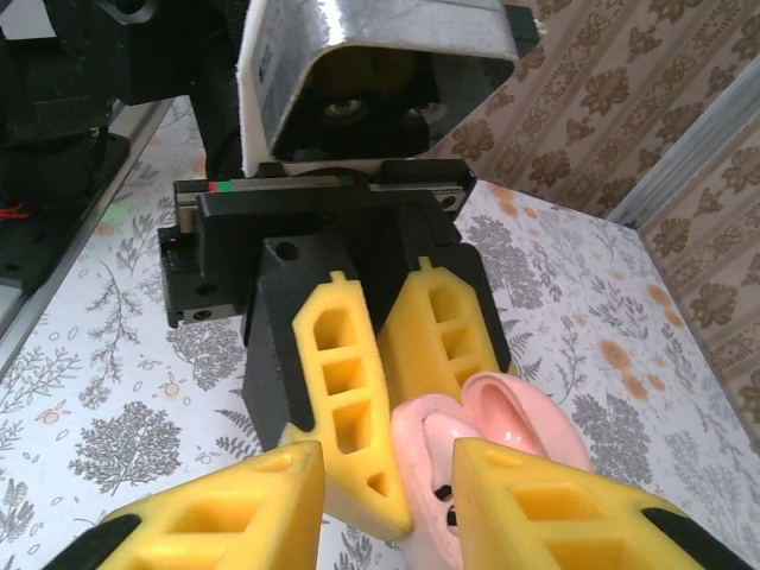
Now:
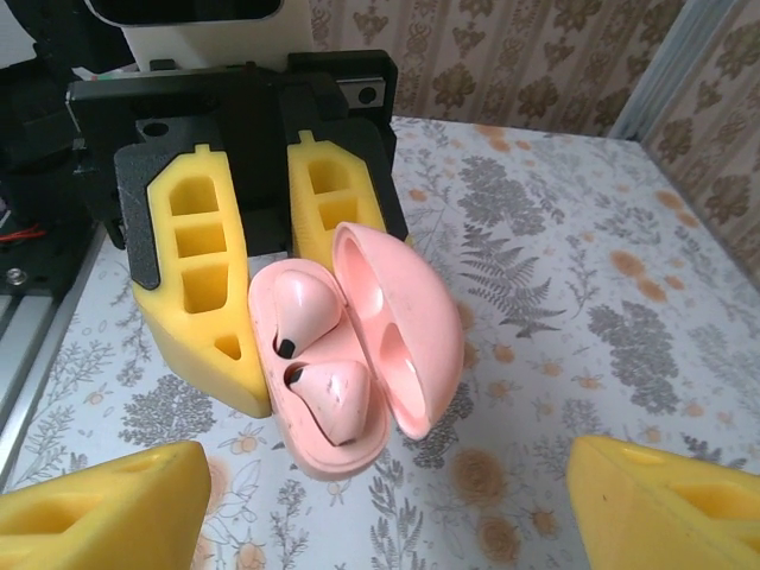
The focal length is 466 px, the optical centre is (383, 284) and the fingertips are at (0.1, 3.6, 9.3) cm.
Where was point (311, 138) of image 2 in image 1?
[429, 264]
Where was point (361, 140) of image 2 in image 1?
[469, 266]
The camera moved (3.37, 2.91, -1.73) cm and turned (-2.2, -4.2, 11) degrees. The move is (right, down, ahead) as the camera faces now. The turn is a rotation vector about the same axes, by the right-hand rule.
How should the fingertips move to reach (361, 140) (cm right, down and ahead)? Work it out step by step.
Match in image 1: (469, 266)
Lens distortion: small
Corrected for the turn = (469, 266) rotated by (2.2, 4.2, -11) degrees = (498, 228)
Shift in x = 498 - 361 = 137 px
Pixels from centre = 498 - 383 = 115 px
Depth = (focal length * move right - pixels from centre * move ahead) / shift = (466 * 3.37 - 115 * (-1.73)) / 137 = (1570.42 - (-198.95)) / 137 = 1769.37 / 137 = 12.9 cm
Right of the camera = (x - centre x) * depth / focal length = (361 - 383) * 12.9 / 466 = -0.6 cm
Down from the camera = (y - centre y) * depth / focal length = (140 - 284) * 12.9 / 466 = -4.0 cm
Offset = (right, down, depth) - fingertips = (-0.6, -4.0, 12.9) - (0.1, 3.6, 9.3) = (-0.7, -7.6, 3.6) cm
Would closing now pinch that exact spot? no
